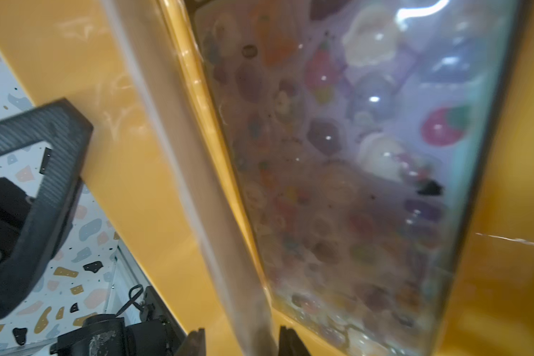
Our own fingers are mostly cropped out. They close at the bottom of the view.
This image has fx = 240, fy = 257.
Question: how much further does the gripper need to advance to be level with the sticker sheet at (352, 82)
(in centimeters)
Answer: about 0.8 centimeters

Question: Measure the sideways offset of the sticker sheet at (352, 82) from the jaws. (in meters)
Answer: right 0.029 meters

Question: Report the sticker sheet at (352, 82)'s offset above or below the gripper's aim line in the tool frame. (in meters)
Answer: up 0.087 meters

